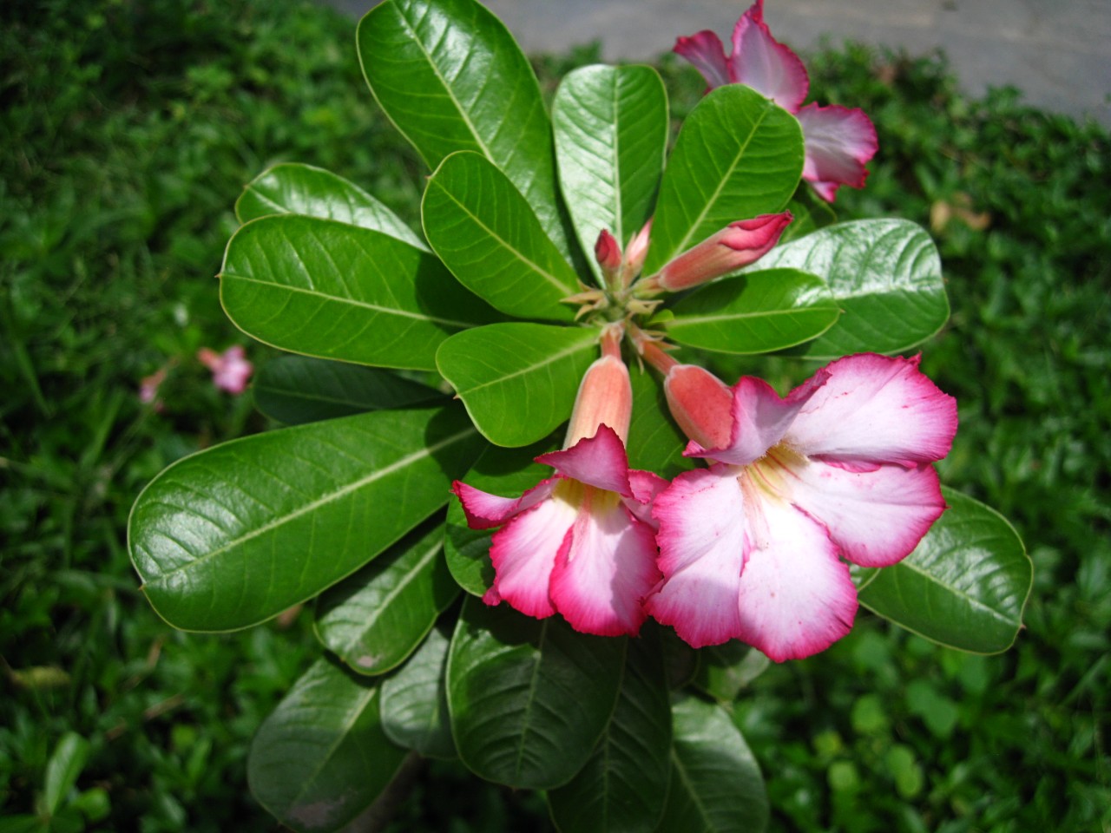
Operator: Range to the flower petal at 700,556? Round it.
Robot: Along the camera's viewing axis, the flower petal at 700,556 is 18 centimeters out.
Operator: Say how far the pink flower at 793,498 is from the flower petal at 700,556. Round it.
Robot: The flower petal at 700,556 lies at a distance from the pink flower at 793,498 of about 3 centimeters.
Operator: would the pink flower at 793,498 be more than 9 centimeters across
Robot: No.
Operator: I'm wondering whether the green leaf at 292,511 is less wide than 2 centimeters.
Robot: No.
